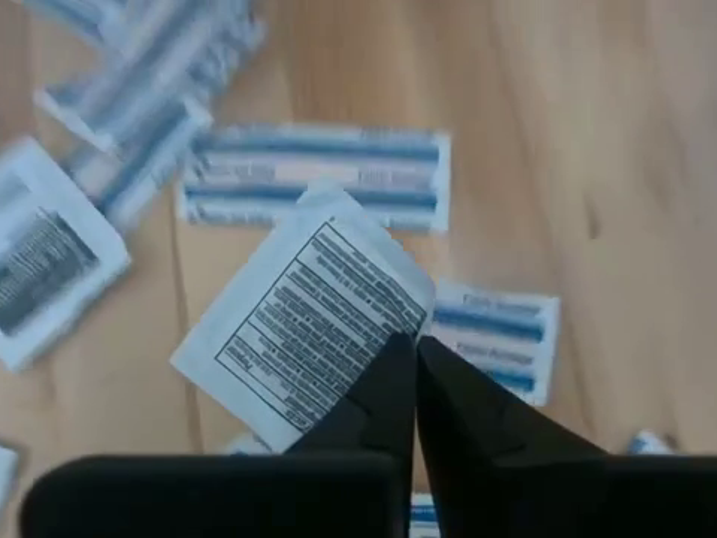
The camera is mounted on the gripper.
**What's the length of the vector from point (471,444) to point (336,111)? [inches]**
Roughly 5.2 inches.

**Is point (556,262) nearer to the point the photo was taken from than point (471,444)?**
No.

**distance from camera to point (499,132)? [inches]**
Roughly 6.7 inches.

